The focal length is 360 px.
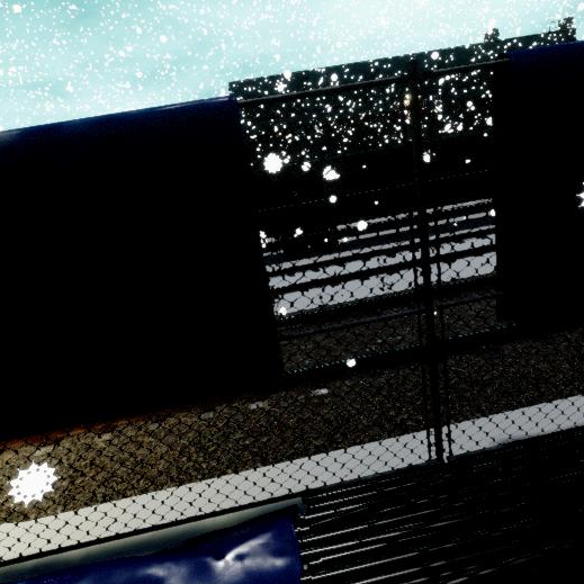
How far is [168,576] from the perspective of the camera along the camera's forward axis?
2452mm

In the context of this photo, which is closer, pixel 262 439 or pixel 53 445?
pixel 262 439

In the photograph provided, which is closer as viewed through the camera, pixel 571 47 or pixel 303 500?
pixel 571 47

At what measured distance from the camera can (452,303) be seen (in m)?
2.73

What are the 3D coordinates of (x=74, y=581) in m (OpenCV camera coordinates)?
(-1.47, 1.95, 2.43)

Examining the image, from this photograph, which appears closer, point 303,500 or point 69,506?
point 303,500

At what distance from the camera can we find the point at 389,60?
40790 millimetres

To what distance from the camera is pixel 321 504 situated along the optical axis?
2952 millimetres

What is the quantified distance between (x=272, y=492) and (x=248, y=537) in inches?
24.5

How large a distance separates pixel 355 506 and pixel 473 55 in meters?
52.7

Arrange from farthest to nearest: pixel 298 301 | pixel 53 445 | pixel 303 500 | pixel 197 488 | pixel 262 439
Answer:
1. pixel 298 301
2. pixel 53 445
3. pixel 262 439
4. pixel 197 488
5. pixel 303 500

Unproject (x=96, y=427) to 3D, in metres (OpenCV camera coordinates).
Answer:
(-2.42, 1.67, 4.43)

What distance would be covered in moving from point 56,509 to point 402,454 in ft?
11.0

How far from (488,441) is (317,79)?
4484cm

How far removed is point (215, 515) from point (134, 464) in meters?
1.38

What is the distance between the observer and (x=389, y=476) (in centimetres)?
311

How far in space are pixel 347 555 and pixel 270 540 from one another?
0.55m

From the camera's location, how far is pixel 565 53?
2324mm

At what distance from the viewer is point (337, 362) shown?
4628 millimetres

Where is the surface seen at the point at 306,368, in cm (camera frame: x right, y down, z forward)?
(18, 98, 462)

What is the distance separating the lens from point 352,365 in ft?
15.0

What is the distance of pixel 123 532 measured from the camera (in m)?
2.90

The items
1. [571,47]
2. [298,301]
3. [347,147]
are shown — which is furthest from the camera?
[347,147]
